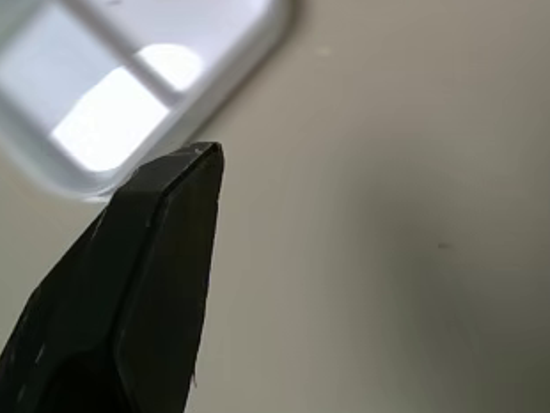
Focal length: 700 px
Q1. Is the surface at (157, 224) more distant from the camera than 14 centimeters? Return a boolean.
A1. False

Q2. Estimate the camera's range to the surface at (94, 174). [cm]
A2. 20.8 centimeters.

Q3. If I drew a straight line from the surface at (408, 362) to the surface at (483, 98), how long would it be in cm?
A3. 7.5 centimeters.

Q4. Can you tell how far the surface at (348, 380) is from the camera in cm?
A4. 19.6 centimeters.

